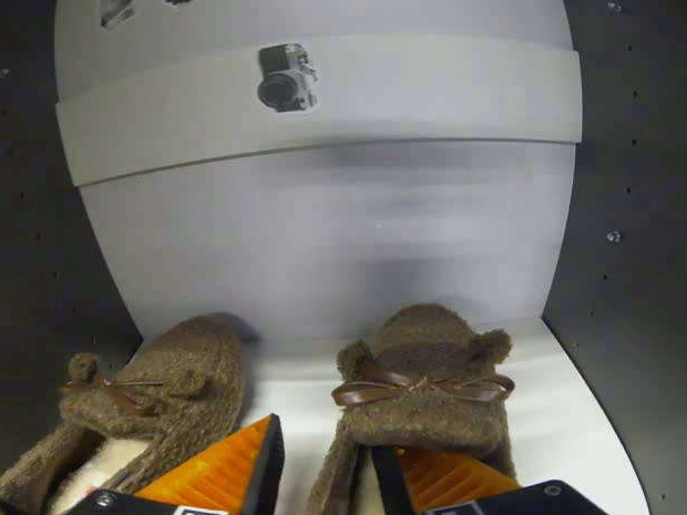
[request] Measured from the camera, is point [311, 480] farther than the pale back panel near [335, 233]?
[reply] No
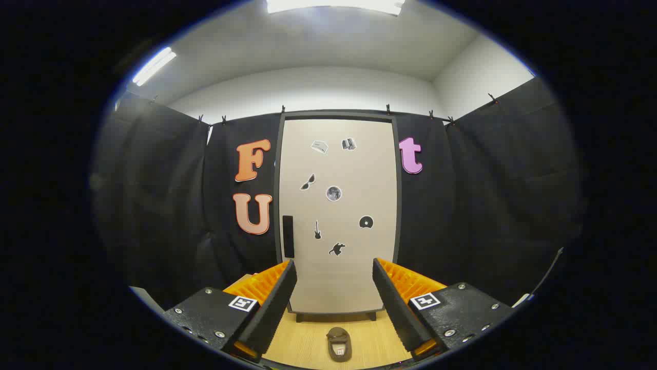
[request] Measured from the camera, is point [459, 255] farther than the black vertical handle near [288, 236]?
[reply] Yes
